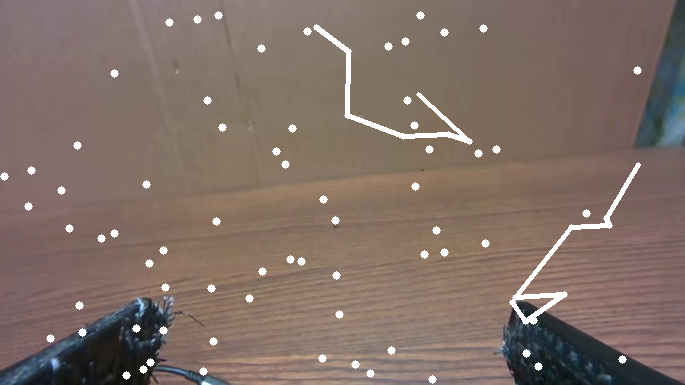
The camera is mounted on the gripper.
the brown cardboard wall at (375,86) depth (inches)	22
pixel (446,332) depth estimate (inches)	12
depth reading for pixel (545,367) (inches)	3
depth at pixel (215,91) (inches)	23
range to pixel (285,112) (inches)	23
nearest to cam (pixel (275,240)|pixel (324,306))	pixel (324,306)
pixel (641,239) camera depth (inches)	15
